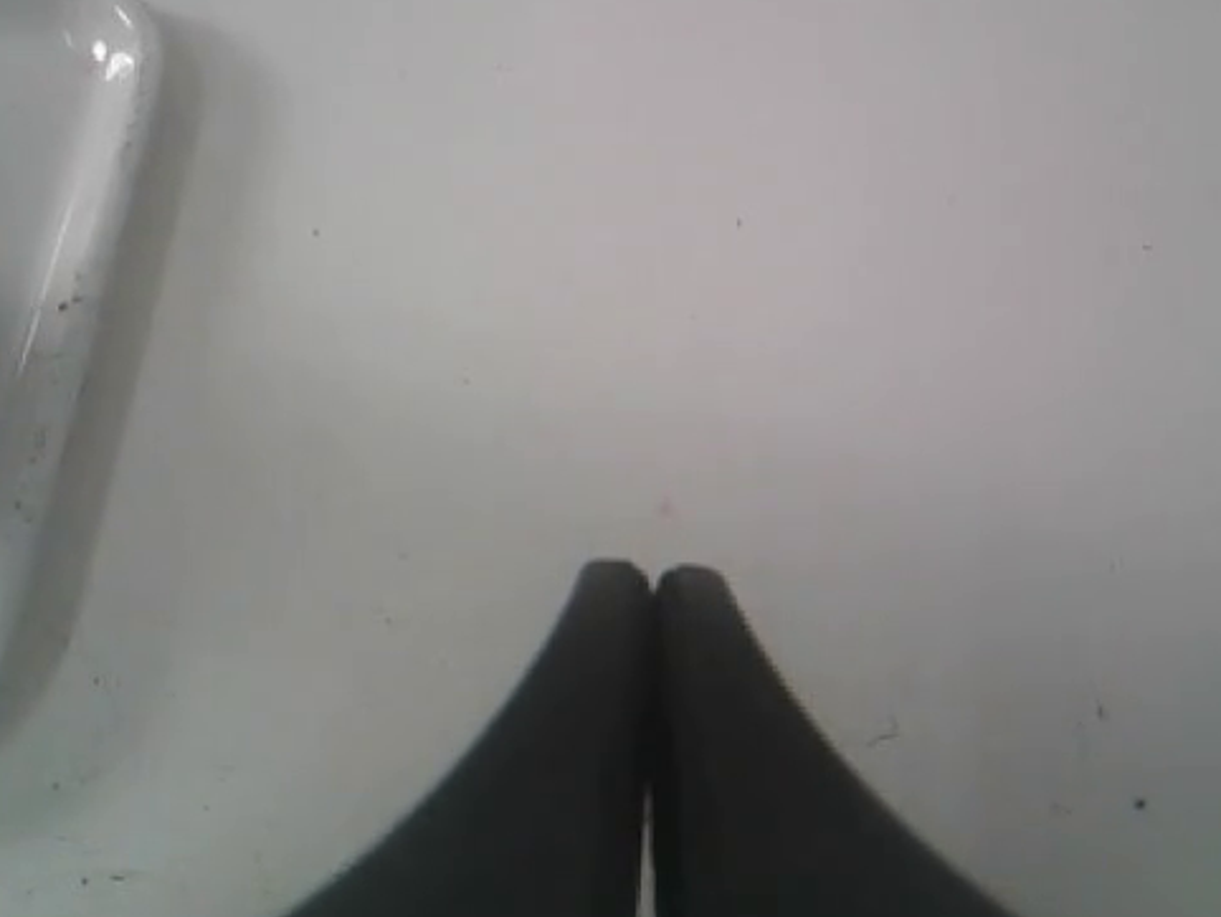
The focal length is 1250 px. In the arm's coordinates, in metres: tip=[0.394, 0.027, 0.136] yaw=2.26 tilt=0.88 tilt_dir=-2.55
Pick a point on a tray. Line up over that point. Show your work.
Tray: at (1, 84)
Going straight down, the gripper lands at: (548, 853)
Error right in the picture ≈ -0.137 m
Error up in the picture ≈ 0.164 m
Picture right, in the arm's axes = (cos(yaw), sin(yaw)) = (cos(2.26), sin(2.26)) = (-0.636, 0.772)
Picture up, in the arm's axes = (-sin(yaw), cos(yaw)) = (-0.772, -0.636)
Move = error right · picture right + error up · picture up = -0.137 · (-0.636, 0.772) + 0.164 · (-0.772, -0.636) = (-0.039, -0.210) m
Goal = tip + move = (0.394, 0.027) + (-0.039, -0.210) = (0.355, -0.183) m
Length of the move = √((-0.039)² + (-0.210)²) = 0.214 m
Lined up before the move (within 0.02 m)? 0.214 ≥ 0.02, so no
